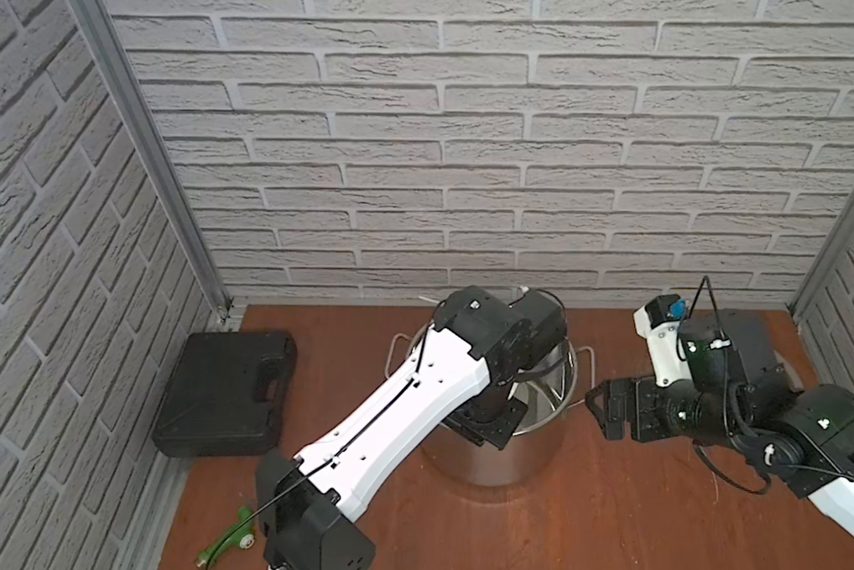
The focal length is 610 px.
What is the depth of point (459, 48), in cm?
88.1
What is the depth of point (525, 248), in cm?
116.6
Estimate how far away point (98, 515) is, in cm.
88.2
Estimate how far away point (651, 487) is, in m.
0.98
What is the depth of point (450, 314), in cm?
56.5
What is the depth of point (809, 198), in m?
1.07
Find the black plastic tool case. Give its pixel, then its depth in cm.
(226, 397), 101.2 cm
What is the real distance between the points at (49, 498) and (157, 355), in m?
0.32
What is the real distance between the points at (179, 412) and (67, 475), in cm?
20.0
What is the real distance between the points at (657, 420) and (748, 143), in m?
0.62
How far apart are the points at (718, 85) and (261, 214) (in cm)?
79.8
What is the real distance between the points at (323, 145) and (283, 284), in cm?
33.9
